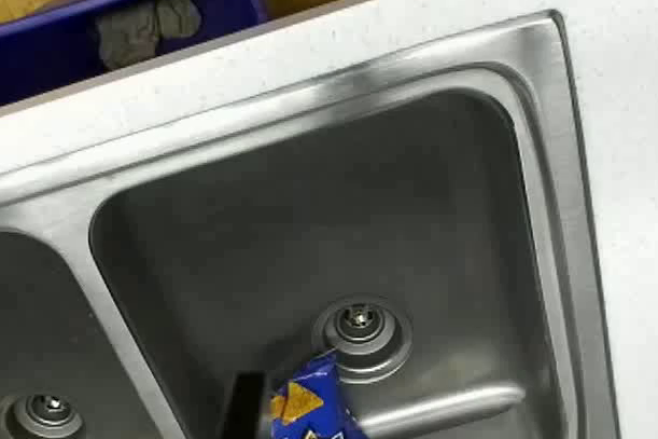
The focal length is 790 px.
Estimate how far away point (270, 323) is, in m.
0.823
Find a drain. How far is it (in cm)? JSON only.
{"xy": [363, 330], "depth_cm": 83.1}
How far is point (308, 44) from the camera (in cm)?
53.4
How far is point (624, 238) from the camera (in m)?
0.655
